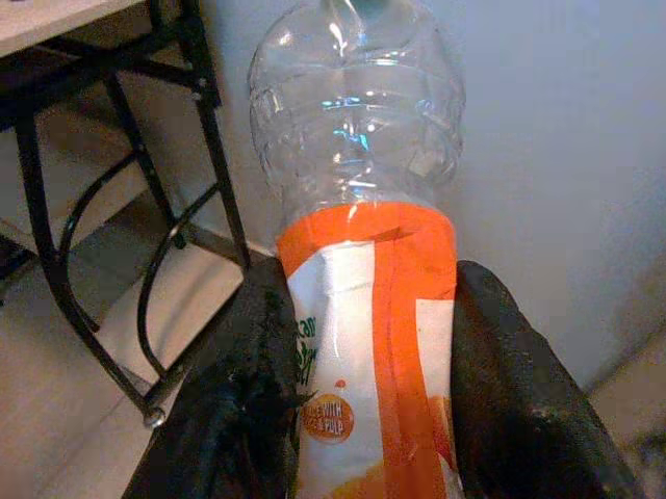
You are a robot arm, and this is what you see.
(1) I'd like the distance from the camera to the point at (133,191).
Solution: It's roughly 81.5 cm from the lens.
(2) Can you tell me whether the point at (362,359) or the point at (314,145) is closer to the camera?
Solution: That's the point at (362,359).
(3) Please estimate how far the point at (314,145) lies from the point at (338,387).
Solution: Roughly 5.2 cm in a straight line.
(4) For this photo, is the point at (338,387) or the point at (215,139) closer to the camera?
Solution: The point at (338,387) is closer.
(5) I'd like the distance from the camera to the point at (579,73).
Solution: Maybe 42.6 cm.
